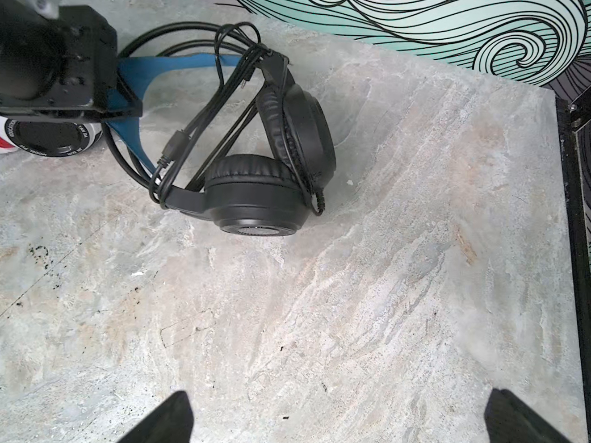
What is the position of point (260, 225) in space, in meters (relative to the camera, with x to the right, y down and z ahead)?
(-0.029, 0.004, 0.283)

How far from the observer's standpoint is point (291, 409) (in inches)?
12.14

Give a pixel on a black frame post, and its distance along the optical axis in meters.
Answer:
[580,248], 0.388 meters

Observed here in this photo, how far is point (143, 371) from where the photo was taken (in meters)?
0.329

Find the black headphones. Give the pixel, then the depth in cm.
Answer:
[266,175], 27.9 cm

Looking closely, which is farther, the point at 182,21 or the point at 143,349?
the point at 182,21

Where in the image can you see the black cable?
[186, 149]

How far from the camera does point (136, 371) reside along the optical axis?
0.329 meters

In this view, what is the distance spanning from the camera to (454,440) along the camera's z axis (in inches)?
11.36

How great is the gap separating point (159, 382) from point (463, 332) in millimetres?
335

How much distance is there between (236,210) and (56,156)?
0.259m

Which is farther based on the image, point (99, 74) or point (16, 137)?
point (16, 137)

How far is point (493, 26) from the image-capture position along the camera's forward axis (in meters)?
0.433

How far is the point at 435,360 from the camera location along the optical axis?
0.318 metres

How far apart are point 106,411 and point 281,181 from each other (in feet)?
0.888

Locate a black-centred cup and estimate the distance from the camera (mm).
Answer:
(47, 139), 378 mm

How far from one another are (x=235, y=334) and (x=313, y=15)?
0.475 meters

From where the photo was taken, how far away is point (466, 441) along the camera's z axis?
0.288 metres

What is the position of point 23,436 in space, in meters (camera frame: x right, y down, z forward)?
(-0.248, 0.188, 0.314)

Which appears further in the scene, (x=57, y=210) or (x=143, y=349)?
(x=57, y=210)

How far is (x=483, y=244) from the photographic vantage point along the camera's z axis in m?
0.366
